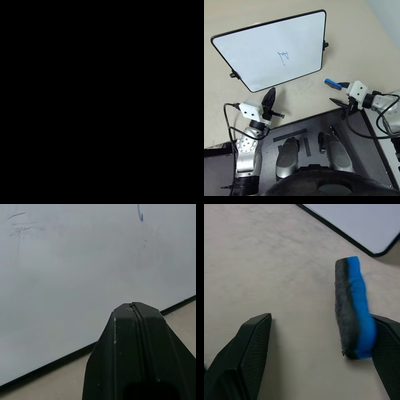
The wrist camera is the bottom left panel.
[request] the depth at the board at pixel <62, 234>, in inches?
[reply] ~5.8 inches
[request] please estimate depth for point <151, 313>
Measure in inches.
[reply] ~3.1 inches
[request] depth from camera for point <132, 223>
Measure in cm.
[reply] ~17.6 centimeters
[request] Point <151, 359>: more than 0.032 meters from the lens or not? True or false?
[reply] True
